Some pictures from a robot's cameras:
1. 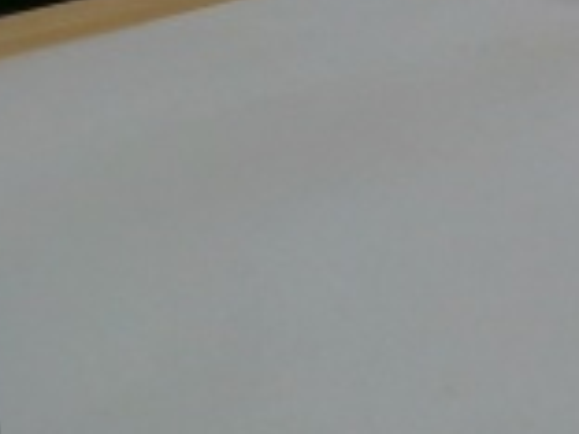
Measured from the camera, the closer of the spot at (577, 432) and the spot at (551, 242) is the spot at (577, 432).
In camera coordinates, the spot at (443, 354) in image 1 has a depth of twenty-five centimetres.
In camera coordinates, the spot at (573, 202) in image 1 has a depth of thirty-one centimetres.
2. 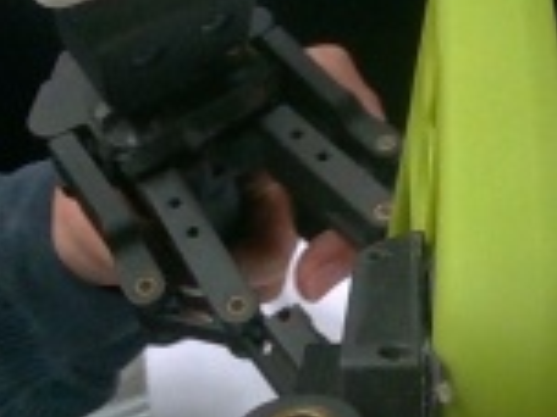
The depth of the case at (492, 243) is eight centimetres.
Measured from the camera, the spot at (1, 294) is thirty centimetres away.
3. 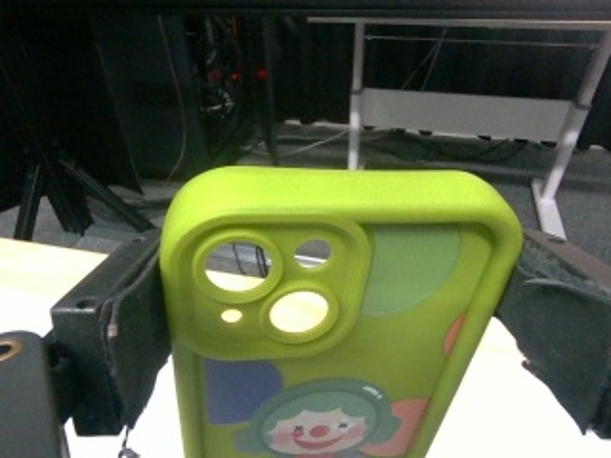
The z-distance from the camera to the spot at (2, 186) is one hundred thirty-three centimetres.
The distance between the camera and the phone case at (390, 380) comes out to ten centimetres.
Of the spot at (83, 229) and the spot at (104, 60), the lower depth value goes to the spot at (104, 60).
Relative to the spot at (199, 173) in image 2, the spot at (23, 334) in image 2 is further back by eight centimetres.
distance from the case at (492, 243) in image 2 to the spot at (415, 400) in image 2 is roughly two centimetres
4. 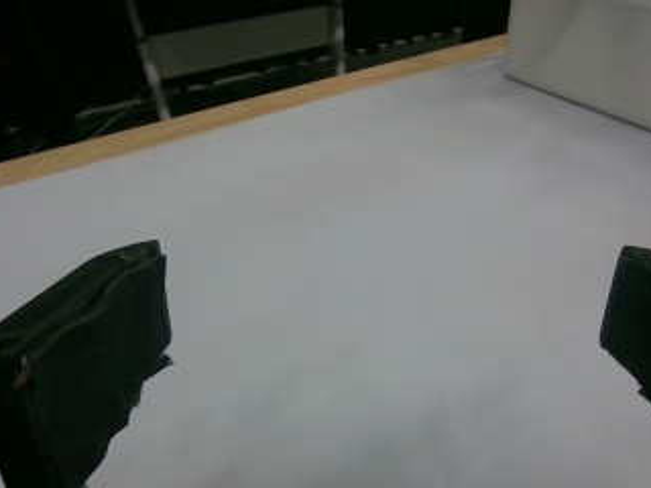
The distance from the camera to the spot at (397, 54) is two hundred forty-four centimetres.
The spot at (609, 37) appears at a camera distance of thirty-seven centimetres.
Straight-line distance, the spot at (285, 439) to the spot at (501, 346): eleven centimetres.
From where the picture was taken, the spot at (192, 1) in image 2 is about twenty centimetres away.
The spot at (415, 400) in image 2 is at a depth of seven centimetres.
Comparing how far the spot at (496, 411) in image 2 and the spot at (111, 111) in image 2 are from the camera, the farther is the spot at (111, 111) in image 2.
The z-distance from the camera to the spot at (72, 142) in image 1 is thirty-five centimetres.
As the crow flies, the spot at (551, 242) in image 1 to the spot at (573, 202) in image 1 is three centimetres.
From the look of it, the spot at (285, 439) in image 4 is nineteen centimetres from the camera.
